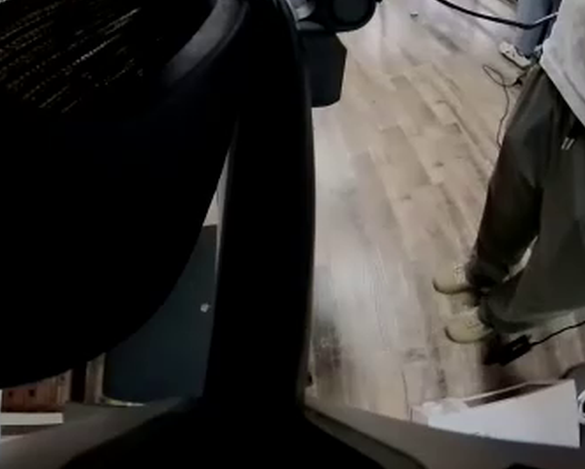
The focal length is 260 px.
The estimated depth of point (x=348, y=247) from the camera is 1137 millimetres.
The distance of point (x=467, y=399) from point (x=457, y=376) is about 88 millimetres.
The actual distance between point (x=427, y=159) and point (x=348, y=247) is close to 596 millimetres.
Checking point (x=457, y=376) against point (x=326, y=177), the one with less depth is point (x=457, y=376).
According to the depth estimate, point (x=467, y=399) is 748 millimetres from the camera.
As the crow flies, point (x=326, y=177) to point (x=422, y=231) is 515 millimetres.
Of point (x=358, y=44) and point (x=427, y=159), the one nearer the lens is point (x=427, y=159).
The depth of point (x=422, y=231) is 1091 millimetres.
